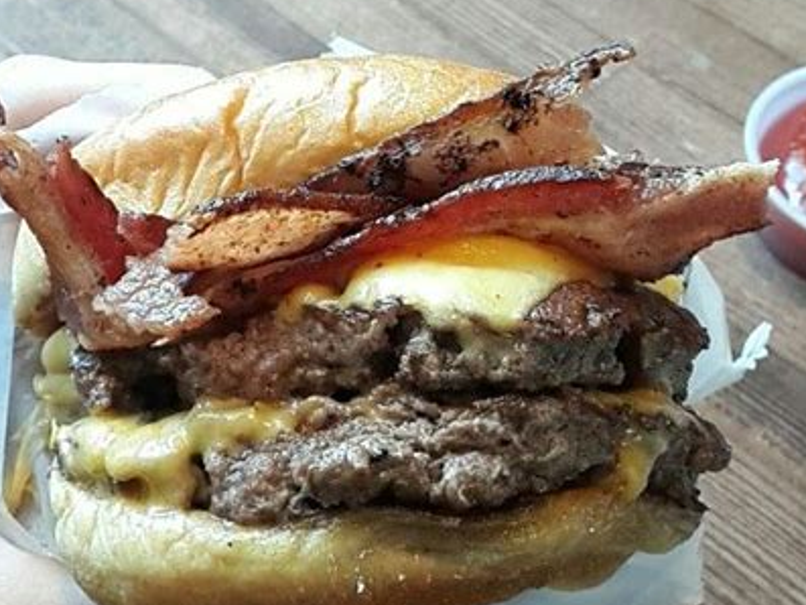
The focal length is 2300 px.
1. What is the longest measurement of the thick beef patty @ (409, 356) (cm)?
Approximately 9 centimeters.
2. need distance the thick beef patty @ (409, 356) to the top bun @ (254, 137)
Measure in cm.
Approximately 5 centimeters.
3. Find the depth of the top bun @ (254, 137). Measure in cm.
Approximately 36 centimeters.
